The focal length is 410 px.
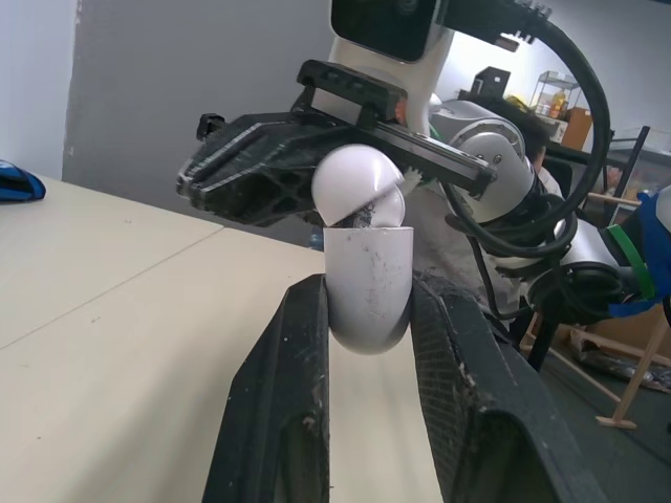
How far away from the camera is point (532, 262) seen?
0.297 metres

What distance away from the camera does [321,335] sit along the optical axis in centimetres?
7.2

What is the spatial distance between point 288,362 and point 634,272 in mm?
307

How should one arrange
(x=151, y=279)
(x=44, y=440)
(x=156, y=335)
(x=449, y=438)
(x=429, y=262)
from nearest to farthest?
(x=449, y=438), (x=44, y=440), (x=156, y=335), (x=151, y=279), (x=429, y=262)

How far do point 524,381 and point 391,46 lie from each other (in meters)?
0.125

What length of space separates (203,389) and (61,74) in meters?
0.774

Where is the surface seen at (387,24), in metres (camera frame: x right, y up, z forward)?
(0.018, 0.078, 0.141)

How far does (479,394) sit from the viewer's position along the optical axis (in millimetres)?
58

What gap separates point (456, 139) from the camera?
0.251 metres

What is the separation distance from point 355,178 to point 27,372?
0.908ft

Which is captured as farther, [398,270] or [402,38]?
[402,38]

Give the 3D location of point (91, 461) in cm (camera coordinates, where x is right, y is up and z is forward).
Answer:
(-12.5, -10.7, 20.8)

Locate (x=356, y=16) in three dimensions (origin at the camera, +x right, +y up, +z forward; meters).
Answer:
(0.007, 0.082, 0.143)

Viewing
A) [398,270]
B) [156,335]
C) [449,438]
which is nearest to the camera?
[449,438]

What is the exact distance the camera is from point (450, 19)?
0.140 meters

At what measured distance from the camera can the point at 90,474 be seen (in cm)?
20.2

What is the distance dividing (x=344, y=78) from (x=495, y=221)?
17.5cm

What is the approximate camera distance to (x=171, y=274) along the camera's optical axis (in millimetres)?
455

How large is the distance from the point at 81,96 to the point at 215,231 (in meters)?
0.419

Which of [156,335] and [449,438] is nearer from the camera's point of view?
[449,438]

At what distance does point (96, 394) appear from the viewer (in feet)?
0.831

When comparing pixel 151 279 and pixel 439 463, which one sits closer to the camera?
pixel 439 463

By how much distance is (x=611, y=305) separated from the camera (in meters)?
0.287
